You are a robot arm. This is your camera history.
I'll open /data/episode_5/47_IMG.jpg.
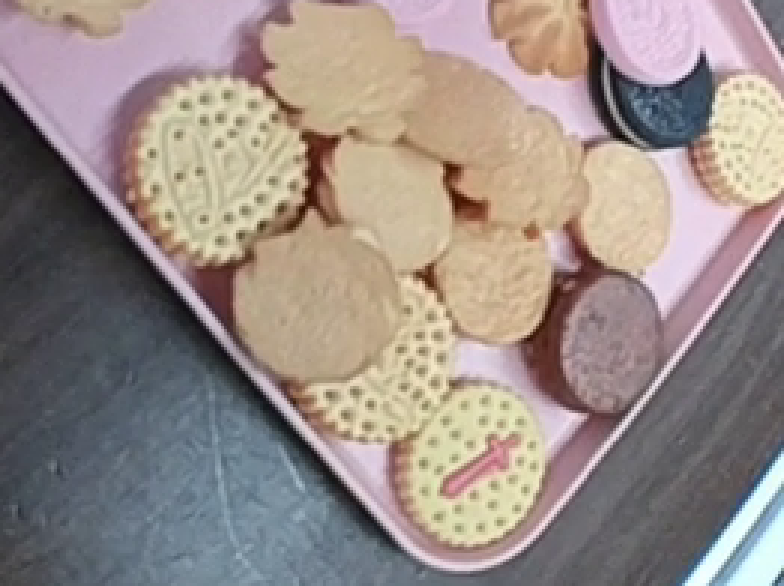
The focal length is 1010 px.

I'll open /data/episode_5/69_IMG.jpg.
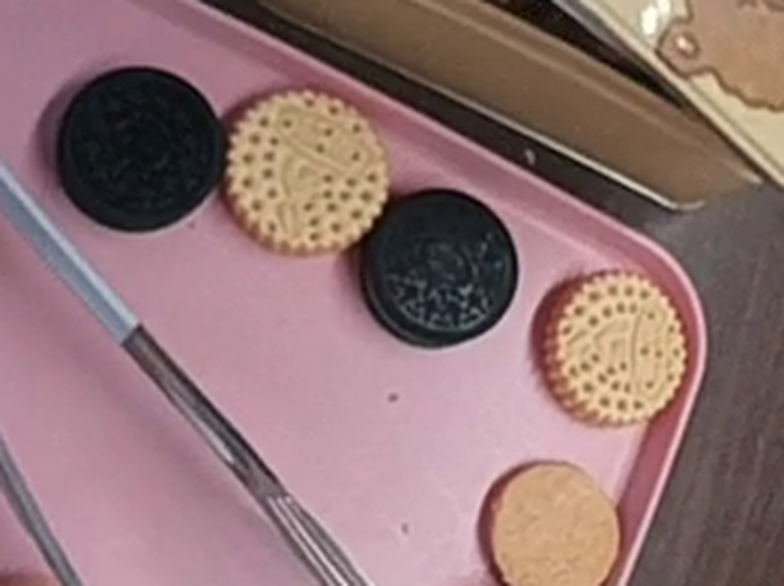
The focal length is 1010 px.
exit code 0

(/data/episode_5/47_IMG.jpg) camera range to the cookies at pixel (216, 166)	0.247 metres
